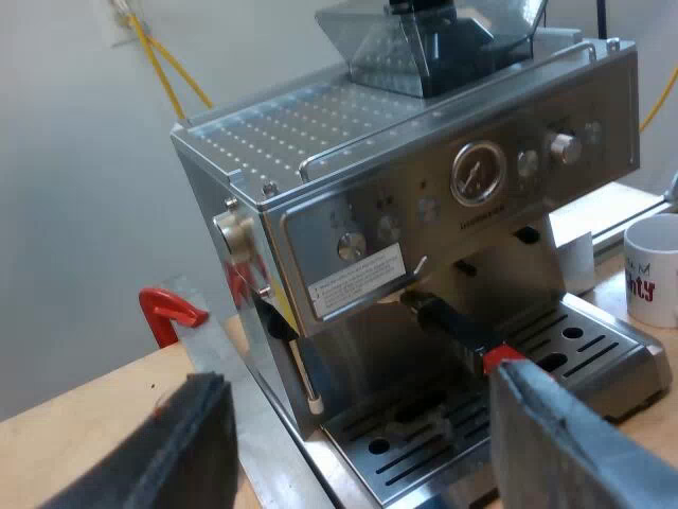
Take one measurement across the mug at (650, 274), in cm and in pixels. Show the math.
True span ≈ 11.7 cm
Edges: (650, 216), (650, 326)
Span in pixels = 326 - 216 = 110 px
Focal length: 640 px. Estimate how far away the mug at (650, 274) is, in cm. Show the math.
Distance = focal length × true span / span in pixels = 640 × 11.7 / 110 = 68.1 cm
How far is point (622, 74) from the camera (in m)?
0.467
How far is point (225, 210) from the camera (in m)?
0.471
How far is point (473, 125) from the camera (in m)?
0.425
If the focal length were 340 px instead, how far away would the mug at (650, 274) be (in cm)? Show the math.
Distance = focal length × true span / span in pixels = 340 × 11.7 / 110 = 36.2 cm
